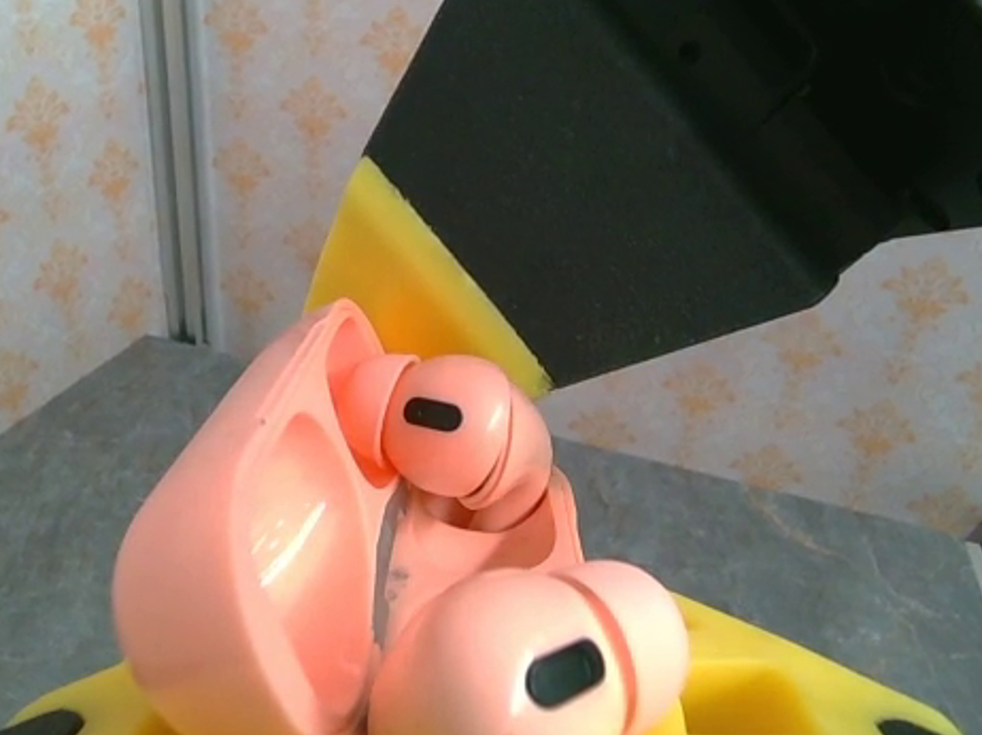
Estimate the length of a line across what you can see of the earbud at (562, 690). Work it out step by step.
Real size ≈ 2.1 cm
Edge pixels: (371, 707), (682, 680)
Size in pixels = √((682 - 371)² + (707 - 680)²) = 312 px
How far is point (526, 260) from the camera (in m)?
0.10
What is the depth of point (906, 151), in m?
0.09
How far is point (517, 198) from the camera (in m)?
0.10
